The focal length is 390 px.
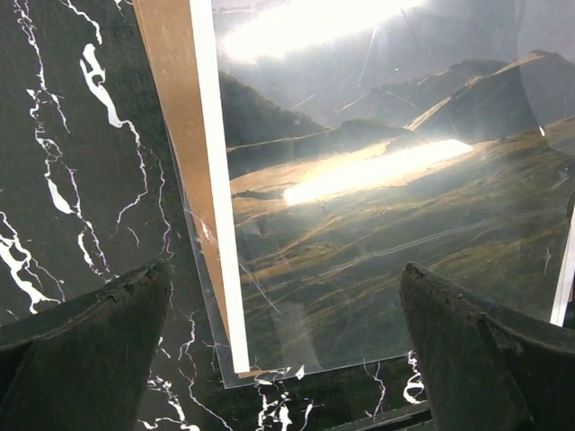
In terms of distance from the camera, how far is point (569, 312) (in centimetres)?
35.4

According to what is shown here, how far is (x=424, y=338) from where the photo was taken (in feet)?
0.398

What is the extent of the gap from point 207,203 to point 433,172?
0.553 ft

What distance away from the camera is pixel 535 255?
0.325 meters

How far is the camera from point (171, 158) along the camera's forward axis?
0.887ft

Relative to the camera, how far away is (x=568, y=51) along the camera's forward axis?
10.63 inches

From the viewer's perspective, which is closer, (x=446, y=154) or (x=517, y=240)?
(x=446, y=154)

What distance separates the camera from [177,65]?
0.810 feet

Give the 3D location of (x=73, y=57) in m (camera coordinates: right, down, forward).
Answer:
(-0.134, -0.099, 0.242)

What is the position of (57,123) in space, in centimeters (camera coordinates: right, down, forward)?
(-15.0, -6.0, 25.4)

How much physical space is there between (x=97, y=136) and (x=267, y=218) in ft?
0.420

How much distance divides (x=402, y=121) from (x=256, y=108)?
10.3cm

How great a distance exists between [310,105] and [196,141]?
8.1 centimetres

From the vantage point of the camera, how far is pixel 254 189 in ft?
0.919

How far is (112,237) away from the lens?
11.18 inches

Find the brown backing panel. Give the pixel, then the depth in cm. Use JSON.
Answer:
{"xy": [172, 108], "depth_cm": 25.5}

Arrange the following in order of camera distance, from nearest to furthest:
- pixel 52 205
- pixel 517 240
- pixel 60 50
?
pixel 60 50 → pixel 52 205 → pixel 517 240

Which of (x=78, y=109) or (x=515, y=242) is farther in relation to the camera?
(x=515, y=242)
